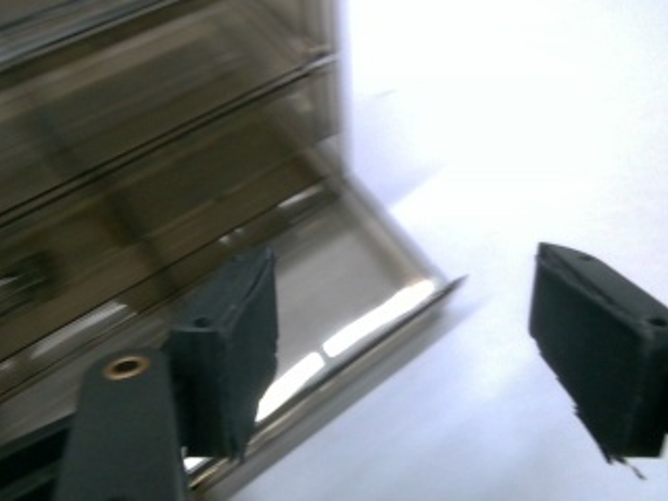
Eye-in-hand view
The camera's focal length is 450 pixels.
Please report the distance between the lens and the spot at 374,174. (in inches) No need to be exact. 8 inches.
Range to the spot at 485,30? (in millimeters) I'd estimate 250 millimeters.
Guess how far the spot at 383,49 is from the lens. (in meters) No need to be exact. Maybe 0.24 meters.
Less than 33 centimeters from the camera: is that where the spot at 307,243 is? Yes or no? Yes.
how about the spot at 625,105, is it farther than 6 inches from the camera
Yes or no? Yes.
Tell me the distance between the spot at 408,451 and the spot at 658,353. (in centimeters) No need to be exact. Straight line: 10 centimeters.
